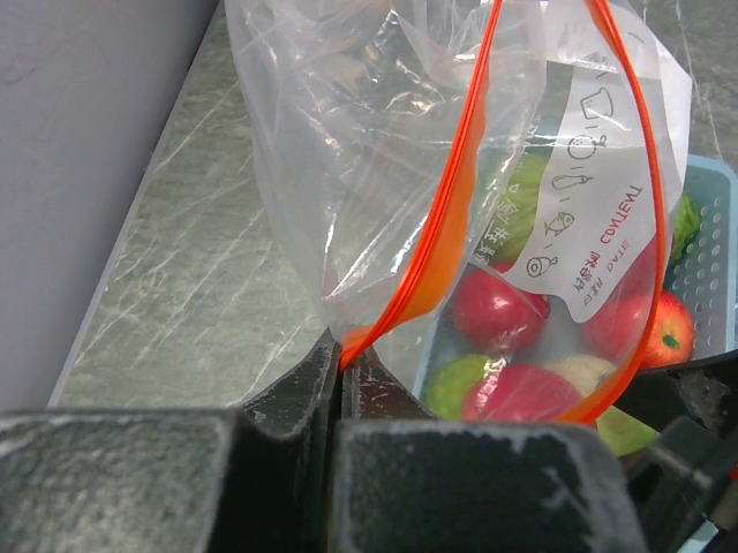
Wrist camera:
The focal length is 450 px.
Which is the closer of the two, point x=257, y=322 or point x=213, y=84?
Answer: The nearer one is point x=257, y=322.
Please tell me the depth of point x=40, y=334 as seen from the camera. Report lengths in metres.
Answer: That's 0.420 meters.
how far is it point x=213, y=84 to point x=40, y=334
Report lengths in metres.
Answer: Close to 0.321 meters.
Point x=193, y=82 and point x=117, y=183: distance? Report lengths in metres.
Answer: Straight line: 0.149 meters.
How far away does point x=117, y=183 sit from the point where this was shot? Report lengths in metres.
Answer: I'd estimate 0.478 meters.
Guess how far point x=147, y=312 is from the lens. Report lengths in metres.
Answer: Its depth is about 0.432 meters.
